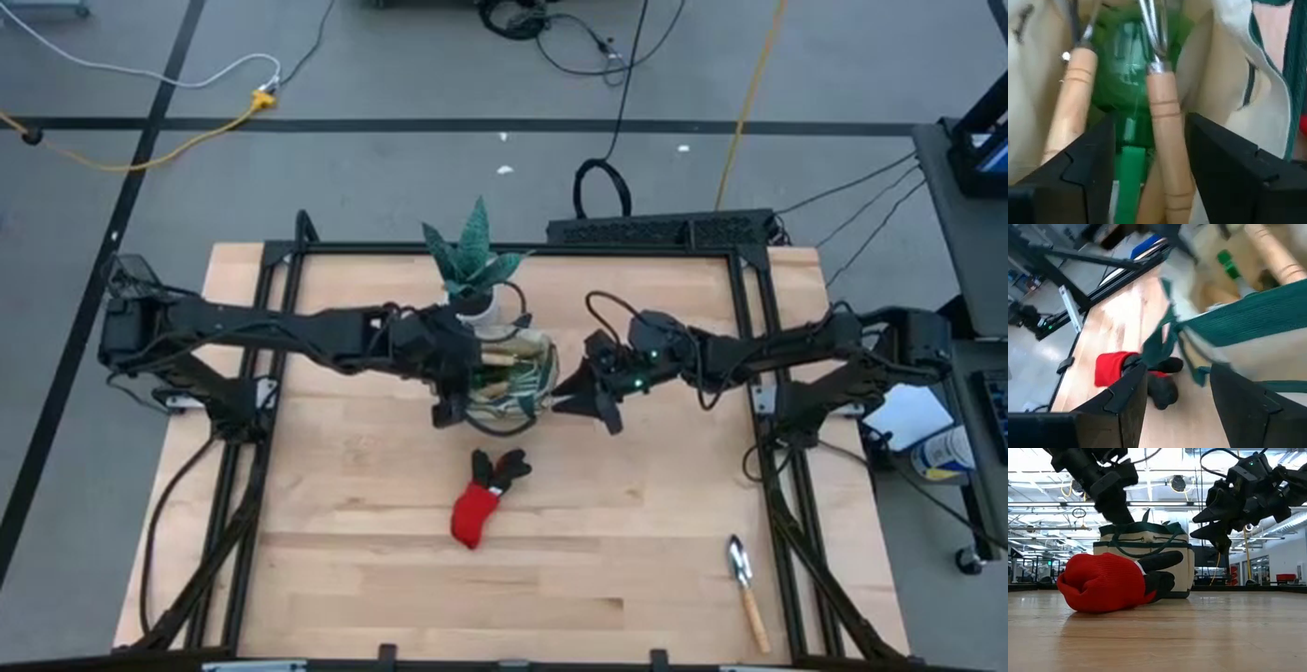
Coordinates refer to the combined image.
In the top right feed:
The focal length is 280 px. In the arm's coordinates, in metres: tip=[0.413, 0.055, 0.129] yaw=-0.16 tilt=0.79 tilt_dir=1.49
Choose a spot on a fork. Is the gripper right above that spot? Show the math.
Fork: pixel (1164, 109)
Where the gripper would land: (1147, 142)
Offset right in the image ≈ 0.009 m
Offset up in the image ≈ 0.017 m
Image right, in the arm's axes = (cos(yaw), sin(yaw)) = (cos(-0.16), sin(-0.16)) = (0.987, -0.159)
Image up, in the arm's axes = (-sin(yaw), cos(yaw)) = (0.159, 0.987)
Move = offset right × image right + offset up × image up = 0.009 × (0.987, -0.159) + 0.017 × (0.159, 0.987) = (0.012, 0.015) m
Target = tip + move = (0.413, 0.055) + (0.012, 0.015) = (0.425, 0.070) m
Distance to move = √(0.012² + 0.015²) = 0.019 m
Lined up (within 0.02 m)? 0.019 < 0.02, so yes
